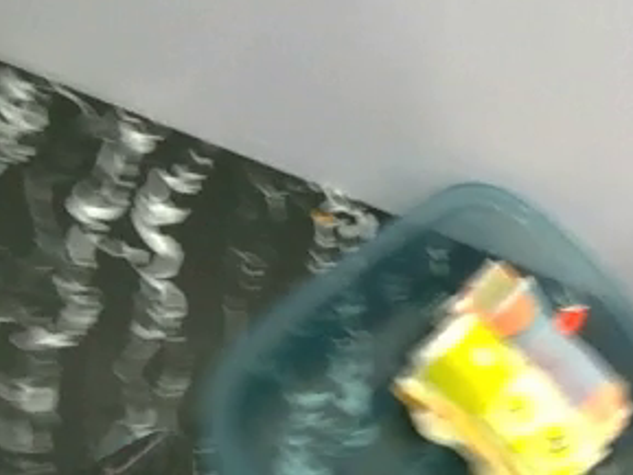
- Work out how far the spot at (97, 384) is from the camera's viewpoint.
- 50.6cm
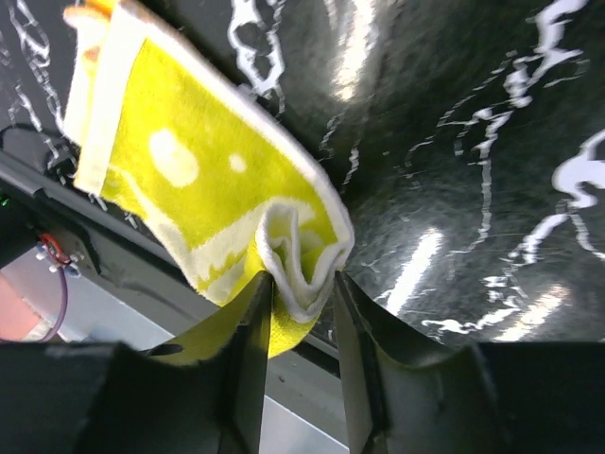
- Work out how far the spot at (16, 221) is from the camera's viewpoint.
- 37.0cm
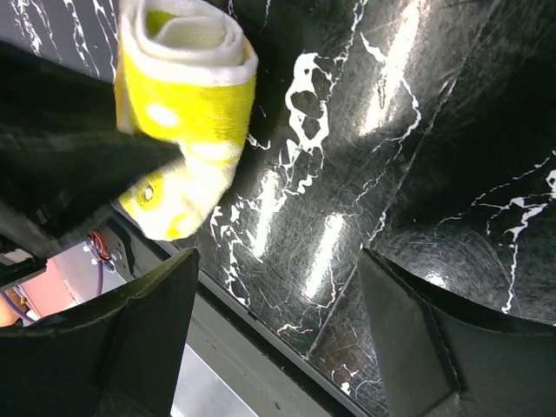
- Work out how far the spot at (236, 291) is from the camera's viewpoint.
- 27.6cm
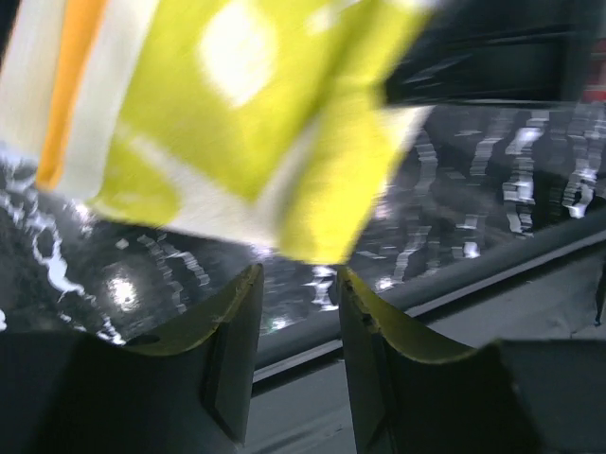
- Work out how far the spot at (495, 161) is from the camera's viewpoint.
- 24.0cm
